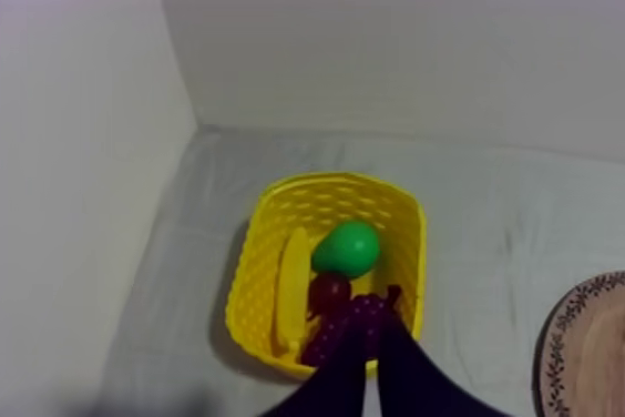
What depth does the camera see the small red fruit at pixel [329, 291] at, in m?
0.483 m.

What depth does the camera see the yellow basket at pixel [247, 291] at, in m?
0.432 m.

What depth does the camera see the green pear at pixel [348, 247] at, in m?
0.495 m.

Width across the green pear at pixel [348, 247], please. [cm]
7.8 cm.

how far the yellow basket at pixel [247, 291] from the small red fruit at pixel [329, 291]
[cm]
9.7 cm.

